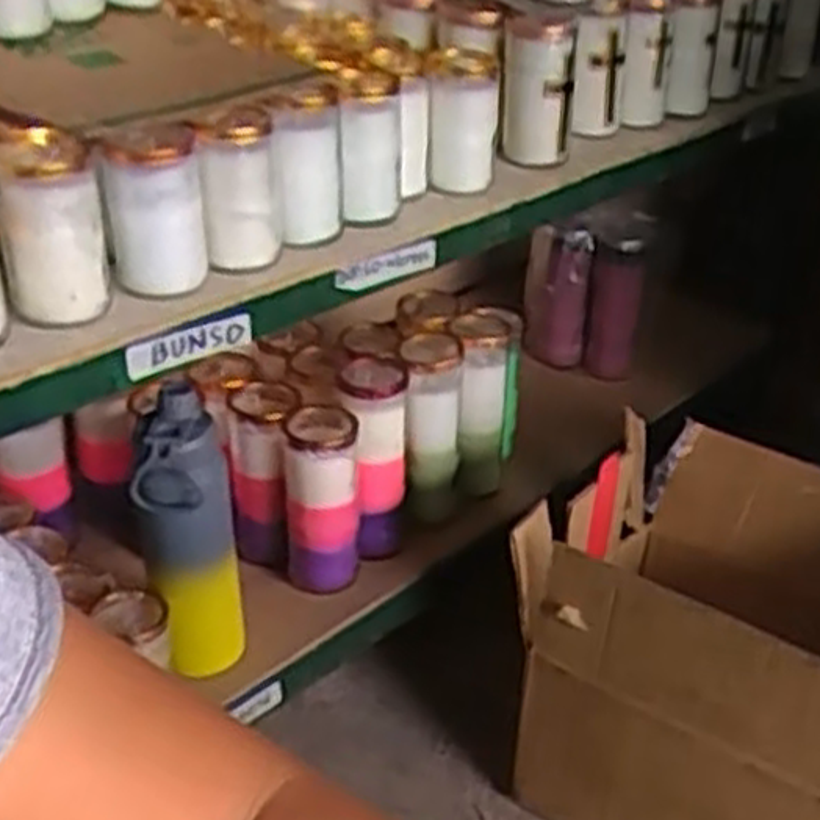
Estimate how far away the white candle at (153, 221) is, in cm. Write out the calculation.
Edge pixels: (146, 124), (168, 297)
Real span ≈ 12.9 cm
Apparent span = √((168 − 146)² + (297 − 124)²) = 174 px
Focal length ≈ 1150 px
Depth = focal length × real span / apparent span = 1150 × 12.9 / 174 = 85.3 cm
